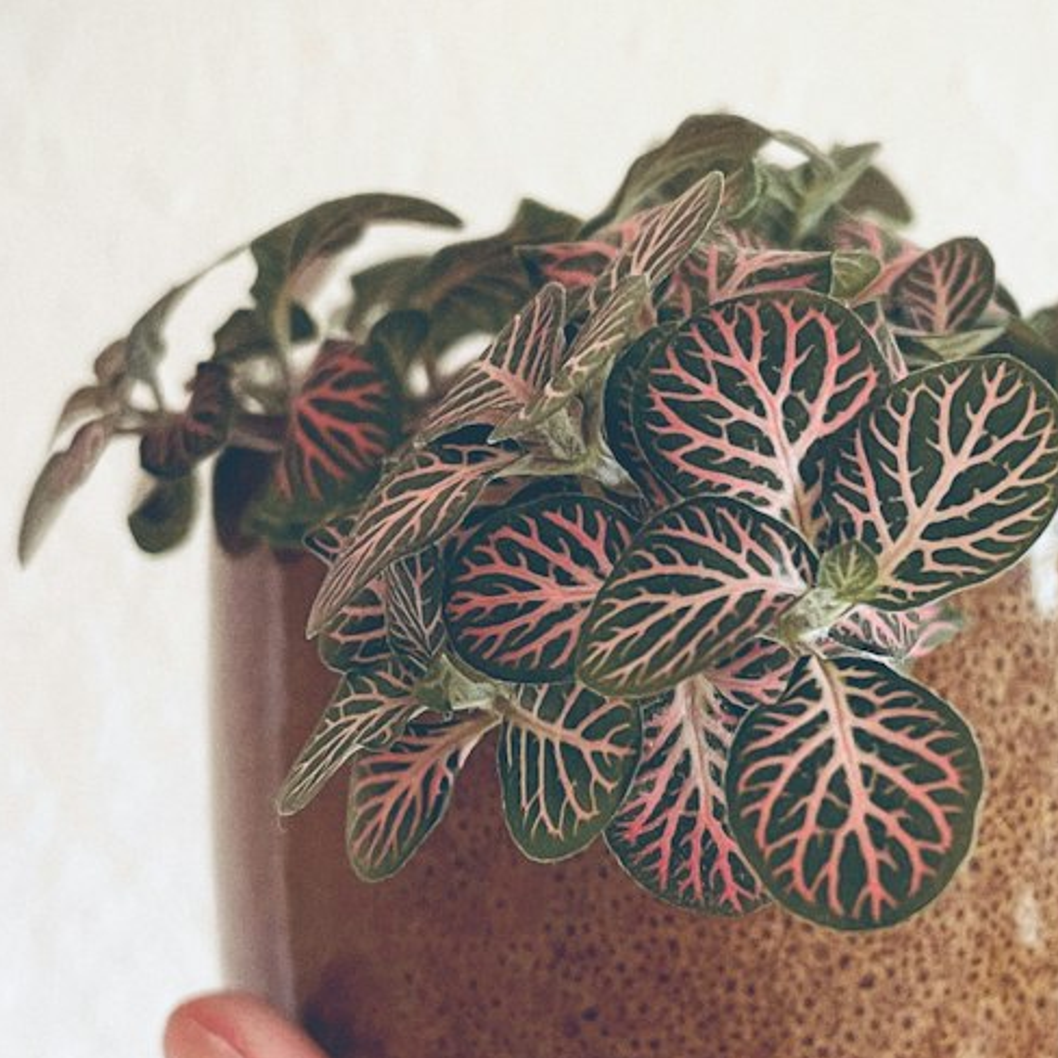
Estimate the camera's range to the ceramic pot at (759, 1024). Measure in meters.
I'd say 0.222 meters.

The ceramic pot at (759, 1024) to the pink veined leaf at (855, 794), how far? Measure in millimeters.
Roughly 44 millimeters.

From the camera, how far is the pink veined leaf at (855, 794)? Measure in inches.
7.3 inches, roughly.

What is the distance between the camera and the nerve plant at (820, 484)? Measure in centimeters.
19.4 centimeters, roughly.

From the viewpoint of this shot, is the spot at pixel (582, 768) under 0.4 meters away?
Yes

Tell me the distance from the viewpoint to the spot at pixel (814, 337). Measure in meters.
About 0.191 meters.

